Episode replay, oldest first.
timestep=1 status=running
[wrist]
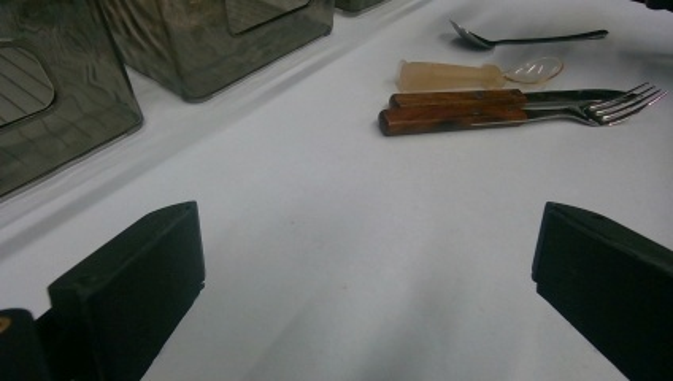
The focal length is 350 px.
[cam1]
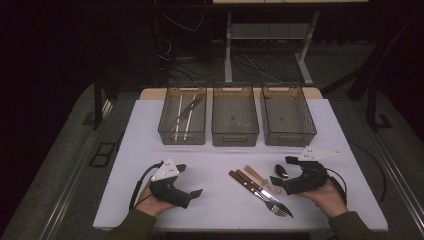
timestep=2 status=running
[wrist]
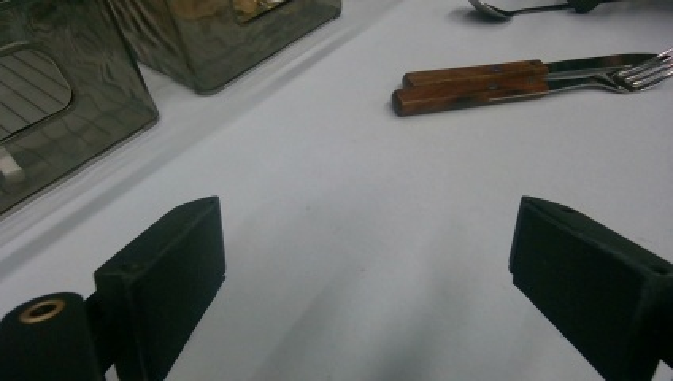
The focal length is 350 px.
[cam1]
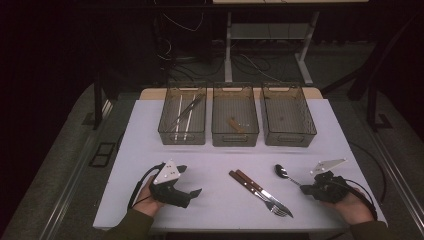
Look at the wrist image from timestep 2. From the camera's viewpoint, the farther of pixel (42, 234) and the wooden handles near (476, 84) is the wooden handles near (476, 84).
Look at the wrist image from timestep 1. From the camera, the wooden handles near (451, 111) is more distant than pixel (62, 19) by 73 millimetres.
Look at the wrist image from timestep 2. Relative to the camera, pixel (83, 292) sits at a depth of 129 millimetres.
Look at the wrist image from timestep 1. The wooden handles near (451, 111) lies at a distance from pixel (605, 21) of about 290 millimetres.
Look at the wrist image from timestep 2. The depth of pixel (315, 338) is 124 millimetres.
